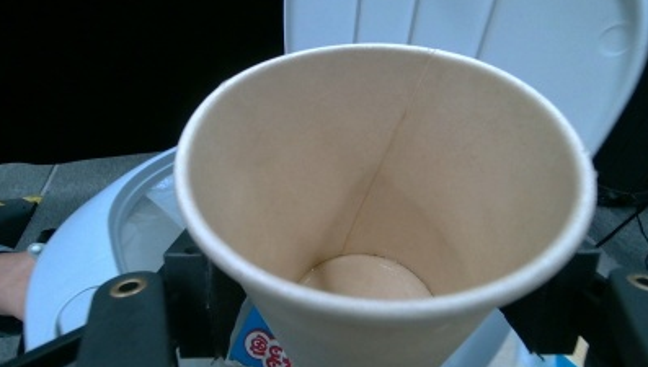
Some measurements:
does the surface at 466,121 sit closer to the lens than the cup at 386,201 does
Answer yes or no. Yes
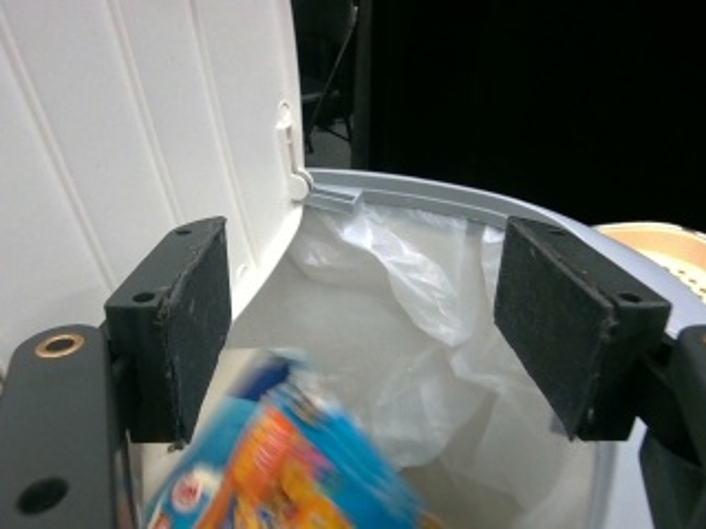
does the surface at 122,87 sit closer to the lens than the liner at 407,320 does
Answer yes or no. Yes
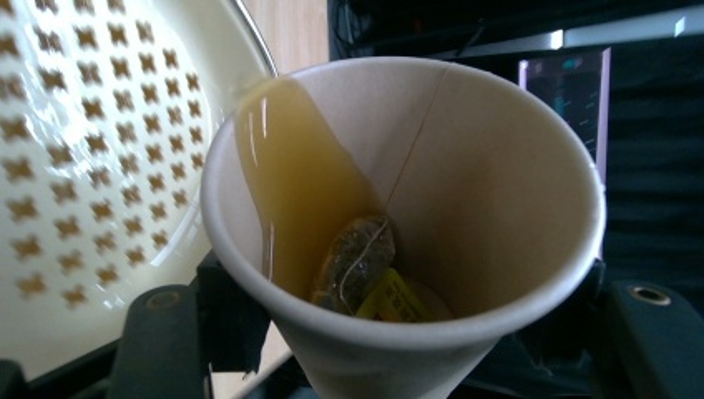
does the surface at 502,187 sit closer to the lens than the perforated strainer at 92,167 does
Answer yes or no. Yes
